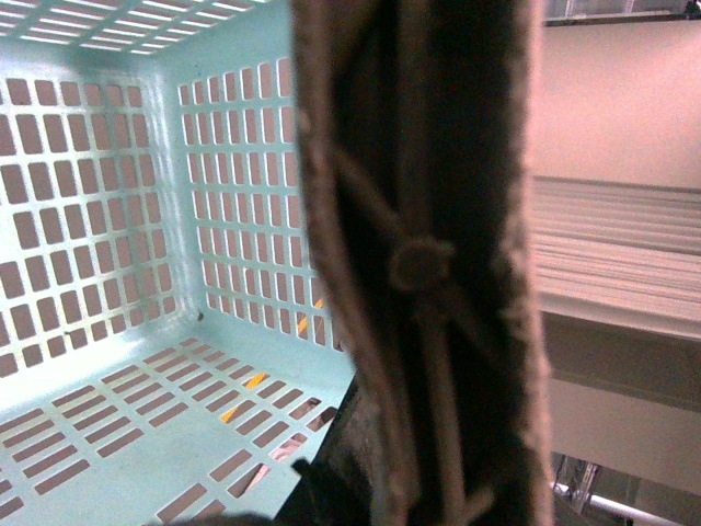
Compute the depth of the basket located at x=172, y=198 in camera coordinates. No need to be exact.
32 cm

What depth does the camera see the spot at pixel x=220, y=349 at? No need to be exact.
33 cm

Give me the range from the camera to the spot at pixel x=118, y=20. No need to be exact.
22 cm

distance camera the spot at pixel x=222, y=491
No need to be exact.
22 cm

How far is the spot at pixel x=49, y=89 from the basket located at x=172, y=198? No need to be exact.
10 cm

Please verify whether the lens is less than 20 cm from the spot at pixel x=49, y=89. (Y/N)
N

